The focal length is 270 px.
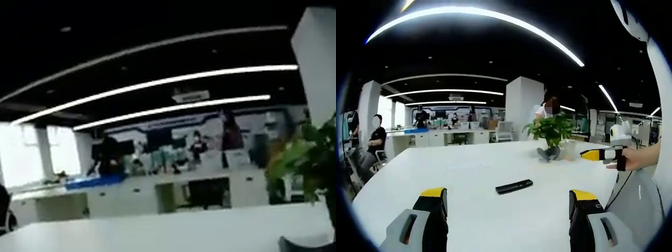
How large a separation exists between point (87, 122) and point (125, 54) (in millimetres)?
2269

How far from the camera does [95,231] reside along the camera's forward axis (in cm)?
92.0

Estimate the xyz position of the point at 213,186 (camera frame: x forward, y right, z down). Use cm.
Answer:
(352.6, 62.7, 76.0)

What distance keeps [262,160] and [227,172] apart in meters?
0.67

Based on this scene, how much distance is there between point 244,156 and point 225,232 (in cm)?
267.8

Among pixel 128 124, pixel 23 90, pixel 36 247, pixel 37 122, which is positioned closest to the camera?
pixel 36 247

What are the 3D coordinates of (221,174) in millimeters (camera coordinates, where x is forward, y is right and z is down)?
(2744, 562, 469)

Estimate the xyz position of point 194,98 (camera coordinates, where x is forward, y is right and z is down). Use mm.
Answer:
(5661, 573, -575)

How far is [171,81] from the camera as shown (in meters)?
4.85

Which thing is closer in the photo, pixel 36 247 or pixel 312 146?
pixel 312 146

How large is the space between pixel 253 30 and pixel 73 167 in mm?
3974

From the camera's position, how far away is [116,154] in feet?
12.74

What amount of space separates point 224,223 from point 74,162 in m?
4.58

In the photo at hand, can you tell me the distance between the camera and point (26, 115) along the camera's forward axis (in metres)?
4.62

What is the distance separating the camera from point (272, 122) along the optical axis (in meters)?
5.88

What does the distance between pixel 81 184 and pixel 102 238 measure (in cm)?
251.3

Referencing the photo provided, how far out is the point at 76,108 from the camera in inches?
205.29

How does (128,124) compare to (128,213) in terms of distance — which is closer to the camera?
(128,213)

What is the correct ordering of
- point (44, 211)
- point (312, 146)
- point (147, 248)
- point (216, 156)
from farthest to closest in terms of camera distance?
point (216, 156) > point (44, 211) > point (147, 248) > point (312, 146)

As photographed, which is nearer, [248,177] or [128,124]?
[248,177]

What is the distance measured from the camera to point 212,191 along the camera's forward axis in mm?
3543

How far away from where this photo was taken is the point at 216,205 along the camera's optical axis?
3.52 metres

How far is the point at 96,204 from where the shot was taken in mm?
2724
